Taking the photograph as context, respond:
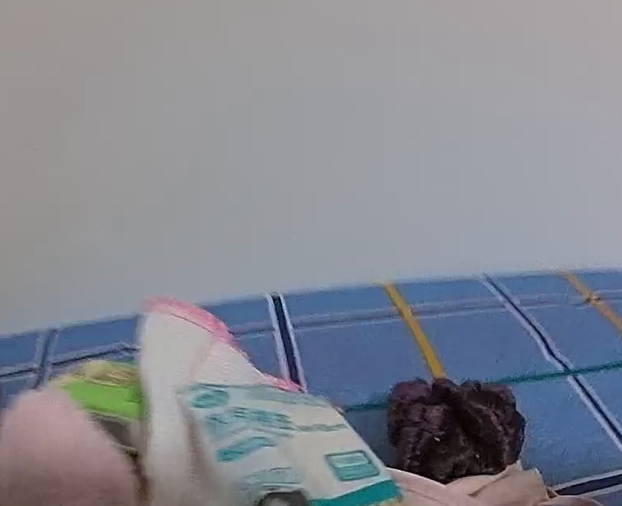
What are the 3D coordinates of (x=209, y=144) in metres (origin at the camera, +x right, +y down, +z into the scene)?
(-0.059, -0.066, 0.285)

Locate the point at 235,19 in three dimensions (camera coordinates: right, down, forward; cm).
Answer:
(-3.9, -13.6, 25.8)

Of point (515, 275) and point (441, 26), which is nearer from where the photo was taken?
point (441, 26)

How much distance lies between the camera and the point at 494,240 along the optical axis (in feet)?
1.120

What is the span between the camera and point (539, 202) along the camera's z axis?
336 mm

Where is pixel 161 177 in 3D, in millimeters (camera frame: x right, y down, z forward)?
(-88, -49, 287)

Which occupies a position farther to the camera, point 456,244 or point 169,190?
point 456,244

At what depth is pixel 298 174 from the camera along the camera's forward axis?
302 millimetres

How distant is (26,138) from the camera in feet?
0.850

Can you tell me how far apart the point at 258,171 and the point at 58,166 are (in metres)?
0.122

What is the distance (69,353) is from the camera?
0.277m

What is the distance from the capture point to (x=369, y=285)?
1.109 feet

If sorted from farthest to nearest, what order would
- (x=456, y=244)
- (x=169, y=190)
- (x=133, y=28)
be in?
(x=456, y=244) > (x=169, y=190) > (x=133, y=28)

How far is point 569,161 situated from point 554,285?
0.311ft

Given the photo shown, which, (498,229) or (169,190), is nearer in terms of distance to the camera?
(169,190)

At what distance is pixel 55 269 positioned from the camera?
29.4cm

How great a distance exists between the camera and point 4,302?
29.4cm

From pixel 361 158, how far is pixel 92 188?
165 millimetres

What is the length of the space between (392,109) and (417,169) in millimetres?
43

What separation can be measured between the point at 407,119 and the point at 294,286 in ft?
0.438

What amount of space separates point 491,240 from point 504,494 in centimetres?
21.8

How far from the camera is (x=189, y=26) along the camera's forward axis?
0.835ft

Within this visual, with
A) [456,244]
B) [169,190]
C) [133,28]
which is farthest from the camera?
[456,244]
